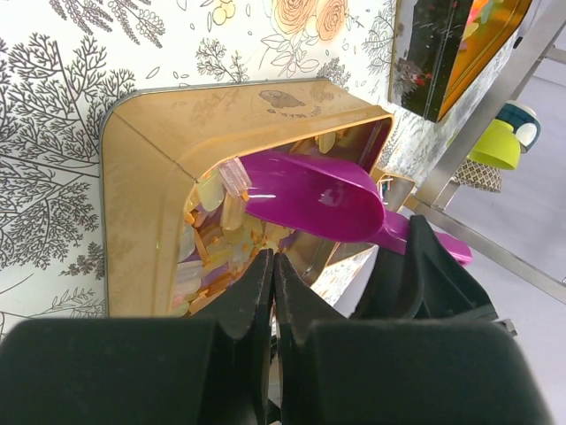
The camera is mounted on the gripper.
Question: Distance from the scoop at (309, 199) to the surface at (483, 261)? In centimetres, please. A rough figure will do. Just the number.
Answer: 72

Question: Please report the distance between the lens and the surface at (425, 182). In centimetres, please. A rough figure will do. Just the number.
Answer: 54

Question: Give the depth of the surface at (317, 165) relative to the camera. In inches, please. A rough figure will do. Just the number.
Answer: 8

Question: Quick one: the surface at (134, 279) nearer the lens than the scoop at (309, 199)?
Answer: yes

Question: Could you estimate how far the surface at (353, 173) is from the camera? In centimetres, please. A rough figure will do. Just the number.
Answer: 22

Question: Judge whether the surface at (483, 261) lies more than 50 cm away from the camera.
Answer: yes

